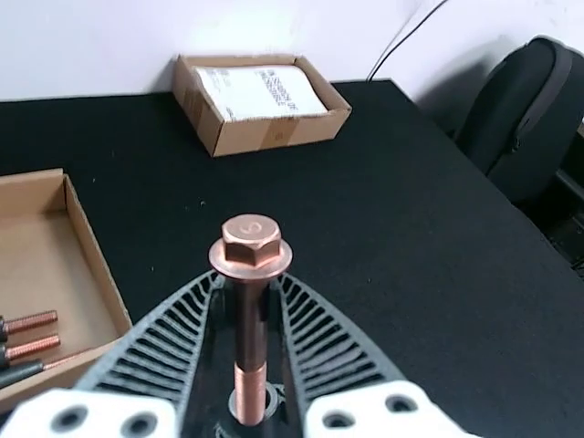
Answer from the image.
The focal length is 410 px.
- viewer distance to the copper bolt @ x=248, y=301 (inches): 4.3
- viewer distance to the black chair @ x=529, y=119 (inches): 30.9
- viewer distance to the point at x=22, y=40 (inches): 14.2
